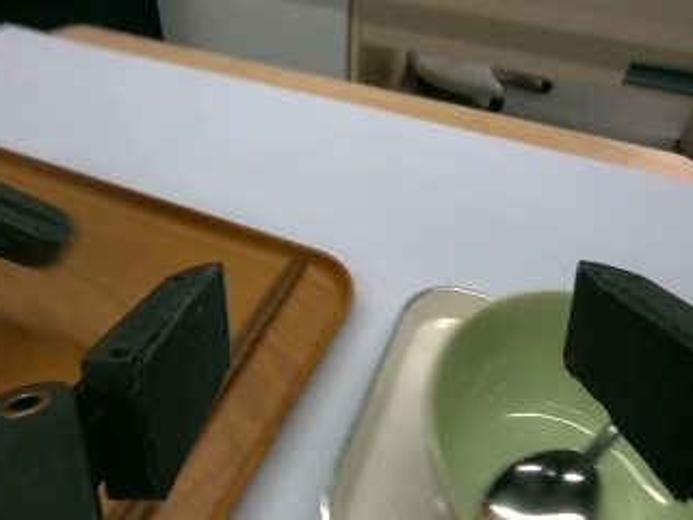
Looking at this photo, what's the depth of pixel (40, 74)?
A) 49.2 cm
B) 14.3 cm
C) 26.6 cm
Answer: A
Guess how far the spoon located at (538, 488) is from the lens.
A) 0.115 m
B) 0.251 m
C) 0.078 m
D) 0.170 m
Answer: D
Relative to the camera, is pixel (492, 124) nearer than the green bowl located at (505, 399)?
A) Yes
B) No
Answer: B
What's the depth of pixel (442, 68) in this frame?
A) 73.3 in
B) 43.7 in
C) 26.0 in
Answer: A
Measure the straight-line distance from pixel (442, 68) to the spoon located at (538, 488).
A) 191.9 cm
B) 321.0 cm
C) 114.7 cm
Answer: A
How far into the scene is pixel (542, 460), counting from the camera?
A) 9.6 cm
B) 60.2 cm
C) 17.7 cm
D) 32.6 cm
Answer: C
